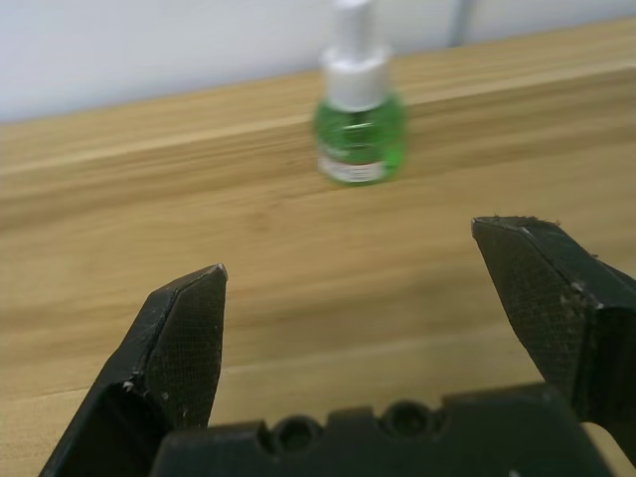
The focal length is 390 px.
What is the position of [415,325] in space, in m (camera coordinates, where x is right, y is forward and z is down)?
(0.033, 0.132, 0.030)

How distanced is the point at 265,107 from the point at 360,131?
0.08m

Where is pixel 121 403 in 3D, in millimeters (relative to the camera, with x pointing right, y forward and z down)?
(-32, 62, 27)

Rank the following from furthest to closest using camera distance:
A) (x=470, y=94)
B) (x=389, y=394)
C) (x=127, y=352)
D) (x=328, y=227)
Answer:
(x=470, y=94) → (x=328, y=227) → (x=389, y=394) → (x=127, y=352)

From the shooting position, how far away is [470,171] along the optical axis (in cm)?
18.4

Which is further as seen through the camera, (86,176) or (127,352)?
(86,176)

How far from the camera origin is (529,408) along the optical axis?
0.05 metres

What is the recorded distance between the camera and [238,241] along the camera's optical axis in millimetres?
162

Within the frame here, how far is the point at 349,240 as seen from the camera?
0.16 meters

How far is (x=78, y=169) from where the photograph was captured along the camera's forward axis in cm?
20.0

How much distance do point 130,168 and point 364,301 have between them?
0.14 meters

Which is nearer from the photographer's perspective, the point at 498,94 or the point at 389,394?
the point at 389,394

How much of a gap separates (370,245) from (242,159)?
8.1cm

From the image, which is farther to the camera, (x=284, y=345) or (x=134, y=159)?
(x=134, y=159)

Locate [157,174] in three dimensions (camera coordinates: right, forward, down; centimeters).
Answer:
(-7.9, 19.0, -3.1)

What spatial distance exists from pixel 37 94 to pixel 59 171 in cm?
9.3

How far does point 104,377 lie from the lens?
2.50 inches

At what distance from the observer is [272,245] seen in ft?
0.52

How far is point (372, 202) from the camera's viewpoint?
173mm

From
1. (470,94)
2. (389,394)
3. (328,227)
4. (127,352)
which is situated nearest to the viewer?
(127,352)

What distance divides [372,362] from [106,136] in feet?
0.60

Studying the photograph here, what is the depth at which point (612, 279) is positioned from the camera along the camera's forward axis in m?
0.07
